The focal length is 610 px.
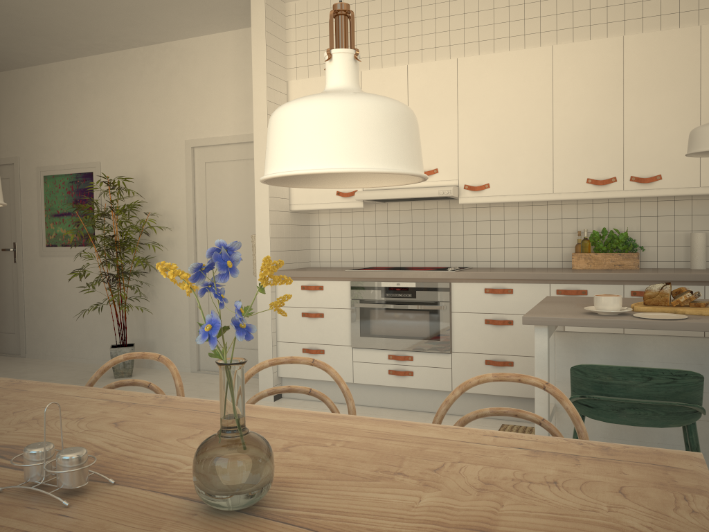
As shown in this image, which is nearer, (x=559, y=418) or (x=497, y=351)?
(x=559, y=418)

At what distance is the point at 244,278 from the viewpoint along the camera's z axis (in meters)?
5.20

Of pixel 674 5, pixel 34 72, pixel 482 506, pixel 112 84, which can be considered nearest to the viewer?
pixel 482 506

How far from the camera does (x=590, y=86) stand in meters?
3.72

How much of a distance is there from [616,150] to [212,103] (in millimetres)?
3249

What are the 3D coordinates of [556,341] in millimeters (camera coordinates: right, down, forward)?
(821, 327, 2496)

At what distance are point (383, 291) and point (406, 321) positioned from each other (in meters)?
0.24

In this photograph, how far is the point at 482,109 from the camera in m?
3.98

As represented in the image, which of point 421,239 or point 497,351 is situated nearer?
point 497,351

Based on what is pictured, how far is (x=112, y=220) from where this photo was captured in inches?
203

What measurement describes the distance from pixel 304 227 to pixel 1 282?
12.1 ft

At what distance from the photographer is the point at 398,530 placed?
2.66 feet

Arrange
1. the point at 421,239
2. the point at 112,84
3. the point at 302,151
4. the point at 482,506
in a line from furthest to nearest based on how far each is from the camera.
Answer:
the point at 112,84 → the point at 421,239 → the point at 482,506 → the point at 302,151

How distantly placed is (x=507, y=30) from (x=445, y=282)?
1653mm

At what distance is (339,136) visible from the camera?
2.42 feet

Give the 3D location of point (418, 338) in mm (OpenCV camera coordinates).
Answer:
(414, 497, 3971)

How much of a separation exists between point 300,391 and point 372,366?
99.8 inches

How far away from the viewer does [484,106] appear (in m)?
3.98

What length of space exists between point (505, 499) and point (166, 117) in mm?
5153

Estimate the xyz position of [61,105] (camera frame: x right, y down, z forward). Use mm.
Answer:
(-2814, -1498, 5906)

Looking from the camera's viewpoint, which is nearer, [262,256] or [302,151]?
[302,151]

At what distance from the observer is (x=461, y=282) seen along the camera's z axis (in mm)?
3856

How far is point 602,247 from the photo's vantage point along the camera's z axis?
12.8ft
